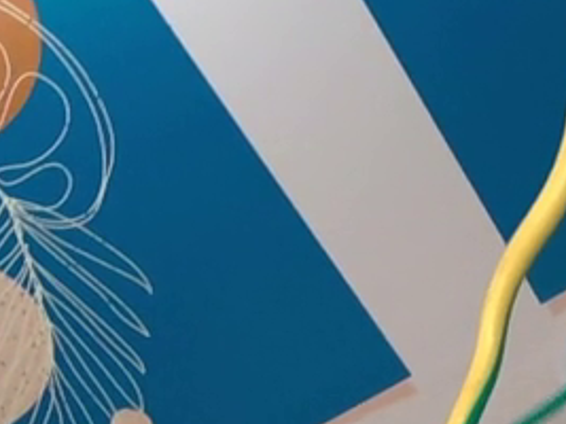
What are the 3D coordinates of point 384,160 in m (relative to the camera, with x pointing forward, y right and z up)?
(0.629, 0.077, 0.038)

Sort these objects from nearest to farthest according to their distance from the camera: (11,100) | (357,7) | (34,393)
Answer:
(357,7), (11,100), (34,393)

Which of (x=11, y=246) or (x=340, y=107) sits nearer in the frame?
(x=340, y=107)

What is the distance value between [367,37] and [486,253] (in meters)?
0.188

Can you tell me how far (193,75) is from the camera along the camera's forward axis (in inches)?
24.52

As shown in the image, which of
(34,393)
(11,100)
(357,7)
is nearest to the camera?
(357,7)

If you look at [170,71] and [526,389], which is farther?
[526,389]

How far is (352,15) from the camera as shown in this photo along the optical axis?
1.967 ft

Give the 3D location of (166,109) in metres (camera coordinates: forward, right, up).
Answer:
(0.632, -0.080, 0.072)

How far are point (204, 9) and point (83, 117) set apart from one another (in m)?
0.118

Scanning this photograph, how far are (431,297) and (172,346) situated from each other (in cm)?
21.4

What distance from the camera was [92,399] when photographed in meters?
0.714

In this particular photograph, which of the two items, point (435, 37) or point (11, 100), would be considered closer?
point (435, 37)

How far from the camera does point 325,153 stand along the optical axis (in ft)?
2.073

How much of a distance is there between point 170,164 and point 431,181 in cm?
19.3

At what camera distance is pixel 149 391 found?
70.7 centimetres

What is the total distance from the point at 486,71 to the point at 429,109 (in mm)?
49

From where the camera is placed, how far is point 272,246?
659 mm

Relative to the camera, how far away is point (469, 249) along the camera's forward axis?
2.119 feet

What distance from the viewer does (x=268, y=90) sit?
62.1cm

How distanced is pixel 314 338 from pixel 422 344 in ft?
0.292

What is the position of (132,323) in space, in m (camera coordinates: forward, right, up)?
(0.689, -0.118, -0.090)

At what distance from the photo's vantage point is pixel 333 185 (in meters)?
0.639
